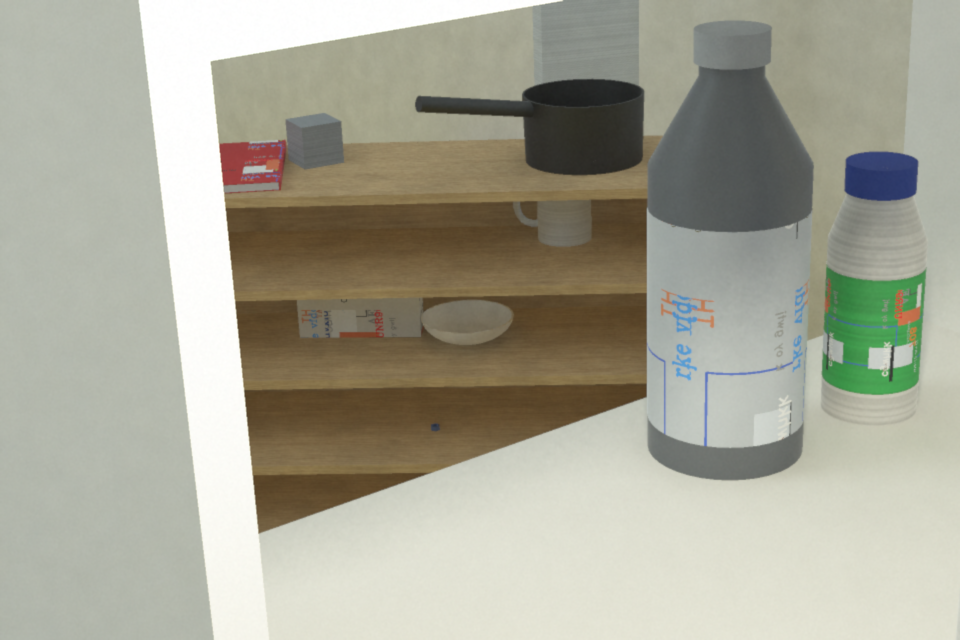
I'm trying to figure out if the spot at (622, 397) or the bottle at (728, 269) is closer to the camera. Which?
The bottle at (728, 269)

Tell me the distance from the viewpoint to the spot at (627, 609). Round it. Spell it out.
Fifty-six centimetres

How far from the camera would you say the spot at (267, 276) is? Round it. Spell it out.
Two hundred twenty-two centimetres

how far is the bottle at (728, 269) from the spot at (582, 224) in real life
Round it. Spell it out.
One hundred sixty-eight centimetres

Is it the case that the spot at (766, 197) is closer to the camera than the spot at (23, 121)? Write 1 for yes and 0 for no.
0

Is the spot at (582, 224) located more distant from the camera compared to the spot at (584, 554)? Write 1 for yes and 0 for no.
1

